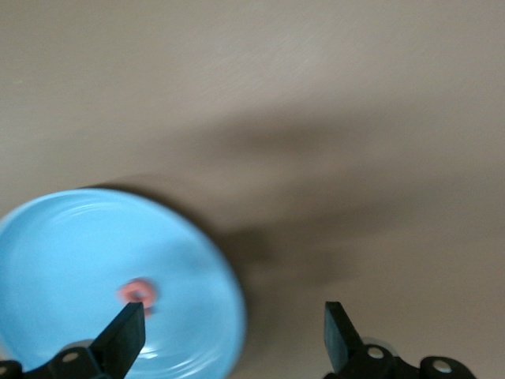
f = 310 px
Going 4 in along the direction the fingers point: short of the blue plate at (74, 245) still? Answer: Nope
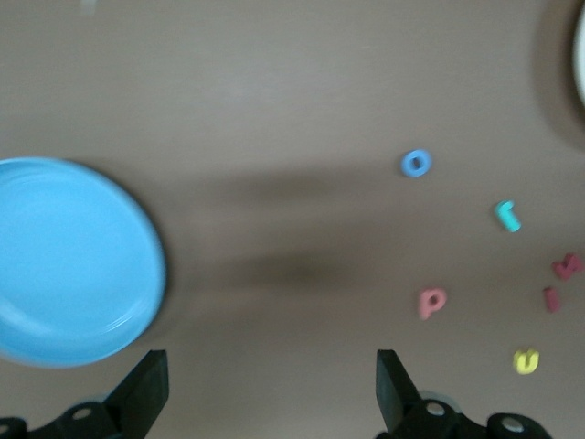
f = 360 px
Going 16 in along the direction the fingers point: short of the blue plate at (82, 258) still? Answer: Nope
